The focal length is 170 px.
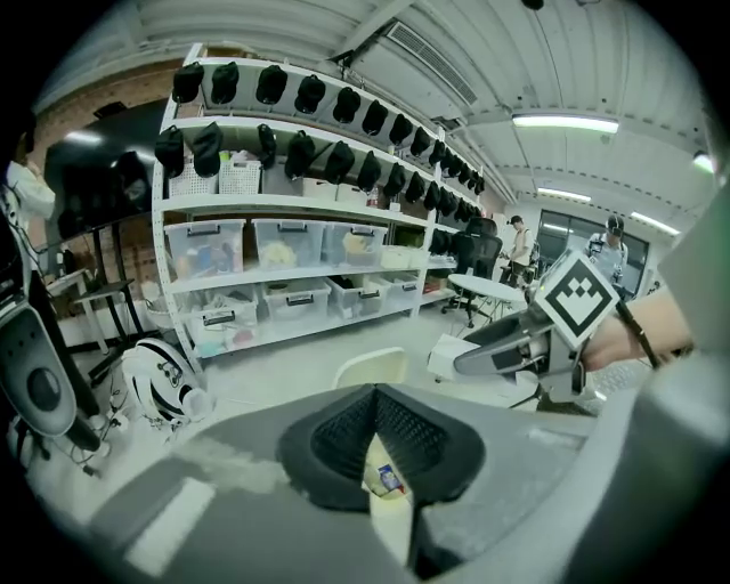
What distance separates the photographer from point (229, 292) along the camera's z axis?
1000 mm

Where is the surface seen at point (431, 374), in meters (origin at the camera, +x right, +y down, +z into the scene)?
(0.425, 0.537, 1.110)

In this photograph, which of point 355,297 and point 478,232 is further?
point 478,232

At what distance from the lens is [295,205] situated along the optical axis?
0.855m

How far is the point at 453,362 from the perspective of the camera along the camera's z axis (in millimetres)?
205

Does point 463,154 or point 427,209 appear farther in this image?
point 463,154

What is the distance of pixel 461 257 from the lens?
1.762m

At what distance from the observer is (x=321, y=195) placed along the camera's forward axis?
3.292ft

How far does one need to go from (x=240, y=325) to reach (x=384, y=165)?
1495 mm

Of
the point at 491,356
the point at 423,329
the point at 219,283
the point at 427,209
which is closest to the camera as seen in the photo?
the point at 491,356

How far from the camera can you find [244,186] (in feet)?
2.406

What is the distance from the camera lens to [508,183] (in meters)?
3.203

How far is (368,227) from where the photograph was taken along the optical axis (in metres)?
1.090

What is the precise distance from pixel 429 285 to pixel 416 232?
725 mm

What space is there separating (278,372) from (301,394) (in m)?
0.240

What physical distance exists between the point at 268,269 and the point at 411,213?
1761 mm

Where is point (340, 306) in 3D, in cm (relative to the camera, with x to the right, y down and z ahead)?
(-22.4, 6.0, 124.5)
